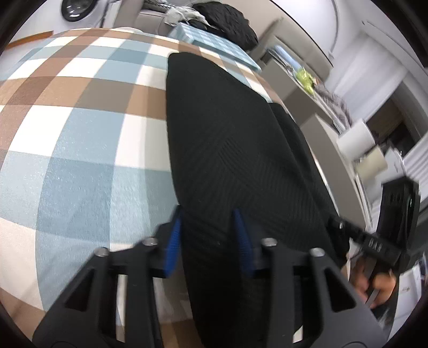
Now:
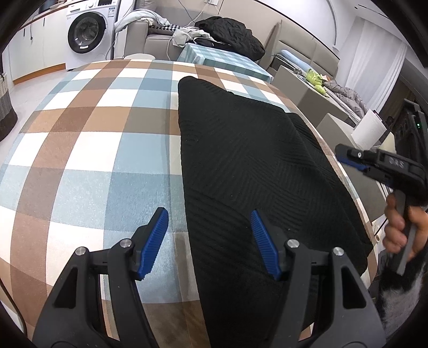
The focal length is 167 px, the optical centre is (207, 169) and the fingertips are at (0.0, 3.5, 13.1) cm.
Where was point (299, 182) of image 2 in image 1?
[280, 183]
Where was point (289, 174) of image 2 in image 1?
[269, 172]
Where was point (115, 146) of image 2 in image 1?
[61, 123]
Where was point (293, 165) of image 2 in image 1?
[274, 162]
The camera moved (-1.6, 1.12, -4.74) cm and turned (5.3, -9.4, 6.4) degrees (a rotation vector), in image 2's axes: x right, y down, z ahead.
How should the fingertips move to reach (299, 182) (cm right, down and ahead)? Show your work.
In image 1: (280, 183)
Lens distortion: too large to triangulate
Depth by eye ~ 21.1 cm
Right of the camera ~ 13.2 cm
Down from the camera ~ 2.0 cm
Offset = (right, down, depth) - fingertips = (13.2, 2.0, 21.1) - (0.0, 3.5, 13.1) = (13.2, -1.5, 8.0) cm
If I closed now, would that point be between the fingertips? no
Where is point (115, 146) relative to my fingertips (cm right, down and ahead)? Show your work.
In image 1: (61, 123)
Lens distortion: too large to triangulate
Depth by eye ~ 19.4 cm
Right of the camera ~ -12.1 cm
Down from the camera ~ -3.0 cm
Offset = (right, down, depth) - fingertips = (-12.1, -3.0, 19.4) - (0.0, 3.5, 13.1) = (-12.1, -6.5, 6.3) cm
If I closed now, would that point be between the fingertips? no
